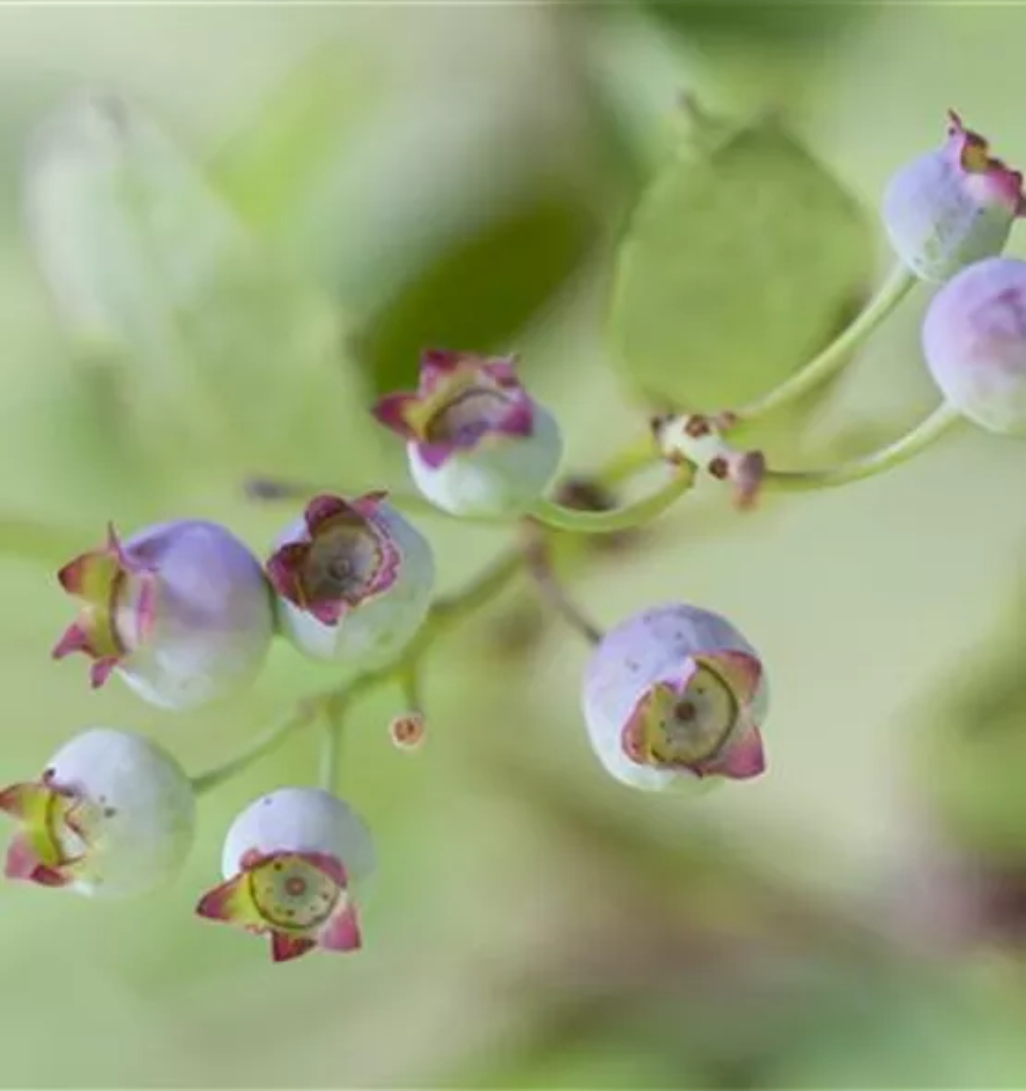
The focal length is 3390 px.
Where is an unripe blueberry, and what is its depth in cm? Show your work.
Pixel: (171, 612)
Endpoints: (65, 590), (272, 624)
Size in pixels = sqrt((272 - 65)^2 + (624 - 590)^2) = 210 px
Actual size: about 1.1 cm
Depth = focal length * actual size / size in pixels = 3390 * 1.1 / 210 = 17.8 cm
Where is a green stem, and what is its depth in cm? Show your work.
Pixel: (366, 681)
Endpoints: (196, 792), (518, 566)
Size in pixels = sqrt((518 - 196)^2 + (792 - 566)^2) = 393 px
Actual size: about 2.3 cm
Depth = focal length * actual size / size in pixels = 3390 * 2.3 / 393 = 19.8 cm
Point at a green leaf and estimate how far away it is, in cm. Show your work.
Pixel: (182, 294)
Endpoints: (45, 124), (311, 461)
Size in pixels = sqrt((311 - 45)^2 + (461 - 124)^2) = 429 px
Actual size: about 2.9 cm
Depth = focal length * actual size / size in pixels = 3390 * 2.9 / 429 = 22.9 cm
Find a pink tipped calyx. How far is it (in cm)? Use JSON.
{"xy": [108, 607], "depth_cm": 18.3}
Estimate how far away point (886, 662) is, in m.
0.28
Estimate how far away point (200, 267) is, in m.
0.23
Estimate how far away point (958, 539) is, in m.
0.28
